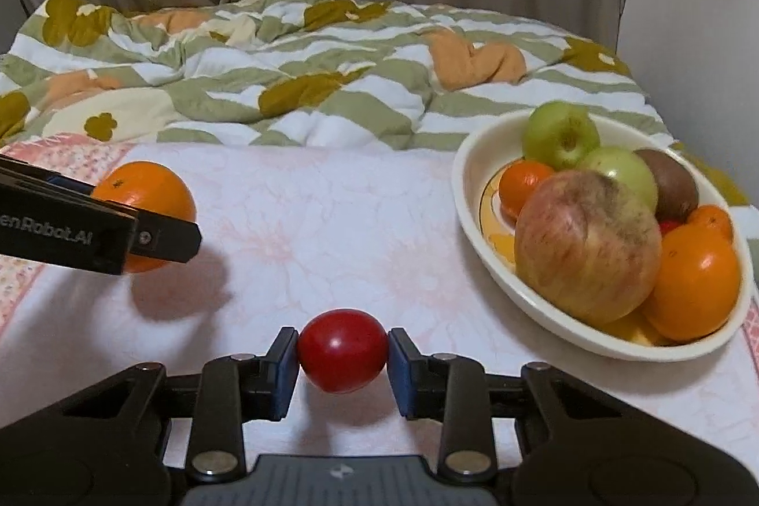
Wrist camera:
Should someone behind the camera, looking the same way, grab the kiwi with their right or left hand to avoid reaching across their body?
right

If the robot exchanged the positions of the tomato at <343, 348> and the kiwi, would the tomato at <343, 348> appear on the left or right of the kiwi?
right

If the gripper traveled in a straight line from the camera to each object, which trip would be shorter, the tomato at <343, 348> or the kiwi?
the tomato

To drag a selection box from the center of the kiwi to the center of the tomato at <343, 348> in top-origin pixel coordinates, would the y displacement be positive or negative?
positive

